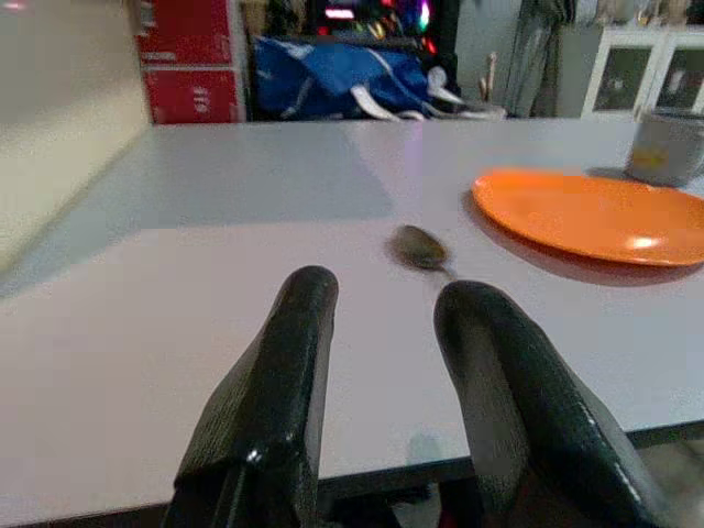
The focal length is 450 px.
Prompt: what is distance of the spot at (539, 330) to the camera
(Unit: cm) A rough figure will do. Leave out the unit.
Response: 8

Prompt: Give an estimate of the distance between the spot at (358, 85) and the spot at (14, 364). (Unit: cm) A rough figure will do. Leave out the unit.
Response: 76

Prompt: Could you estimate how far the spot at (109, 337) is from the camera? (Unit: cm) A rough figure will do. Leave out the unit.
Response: 28

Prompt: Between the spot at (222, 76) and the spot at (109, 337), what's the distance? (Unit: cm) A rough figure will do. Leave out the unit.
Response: 60

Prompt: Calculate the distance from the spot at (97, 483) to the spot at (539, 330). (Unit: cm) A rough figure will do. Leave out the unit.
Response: 20

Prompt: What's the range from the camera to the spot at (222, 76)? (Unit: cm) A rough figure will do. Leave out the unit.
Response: 74

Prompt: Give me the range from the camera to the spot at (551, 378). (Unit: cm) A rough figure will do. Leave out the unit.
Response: 6

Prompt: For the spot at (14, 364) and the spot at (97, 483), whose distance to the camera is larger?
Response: spot at (14, 364)

